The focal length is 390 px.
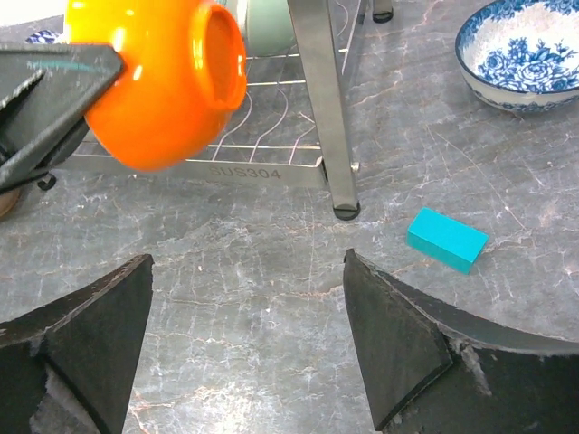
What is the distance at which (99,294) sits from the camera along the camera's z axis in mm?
95

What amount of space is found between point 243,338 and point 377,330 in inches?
8.94

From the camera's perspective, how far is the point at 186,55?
179mm

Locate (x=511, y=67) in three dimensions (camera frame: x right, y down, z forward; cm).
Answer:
(20.0, -13.6, 37.3)

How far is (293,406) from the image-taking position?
28.6 cm

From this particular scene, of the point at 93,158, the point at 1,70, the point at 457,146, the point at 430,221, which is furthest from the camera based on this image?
the point at 93,158

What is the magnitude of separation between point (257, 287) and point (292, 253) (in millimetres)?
43

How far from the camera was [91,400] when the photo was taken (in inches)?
3.41

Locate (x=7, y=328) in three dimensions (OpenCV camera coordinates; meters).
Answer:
(-0.057, 0.023, 0.074)

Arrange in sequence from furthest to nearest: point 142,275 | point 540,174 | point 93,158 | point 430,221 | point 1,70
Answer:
point 93,158 → point 540,174 → point 430,221 → point 1,70 → point 142,275

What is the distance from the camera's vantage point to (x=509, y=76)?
1.214 feet

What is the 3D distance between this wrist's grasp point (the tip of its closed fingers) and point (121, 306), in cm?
5.2

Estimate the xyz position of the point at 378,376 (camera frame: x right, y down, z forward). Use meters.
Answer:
(0.025, 0.045, 0.111)

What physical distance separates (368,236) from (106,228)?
0.912ft

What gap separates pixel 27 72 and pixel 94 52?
3.4 cm

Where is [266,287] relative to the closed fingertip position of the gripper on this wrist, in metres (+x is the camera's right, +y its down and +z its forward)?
(-0.004, 0.044, 0.188)

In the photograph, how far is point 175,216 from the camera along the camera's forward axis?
398mm

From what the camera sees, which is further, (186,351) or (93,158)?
(93,158)

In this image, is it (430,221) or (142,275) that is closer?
(142,275)

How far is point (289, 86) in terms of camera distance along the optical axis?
44.9cm

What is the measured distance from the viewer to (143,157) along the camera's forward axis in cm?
20.0

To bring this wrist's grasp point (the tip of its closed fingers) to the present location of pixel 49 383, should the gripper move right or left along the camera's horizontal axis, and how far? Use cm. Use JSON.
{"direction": "left", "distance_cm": 2.8}

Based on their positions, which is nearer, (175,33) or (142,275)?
(142,275)

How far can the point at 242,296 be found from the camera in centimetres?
33.7

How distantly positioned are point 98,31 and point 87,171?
13.09 inches

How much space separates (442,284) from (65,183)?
17.13 inches

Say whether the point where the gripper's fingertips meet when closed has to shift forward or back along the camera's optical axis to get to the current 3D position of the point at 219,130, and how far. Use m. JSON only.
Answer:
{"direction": "forward", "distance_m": 0.068}
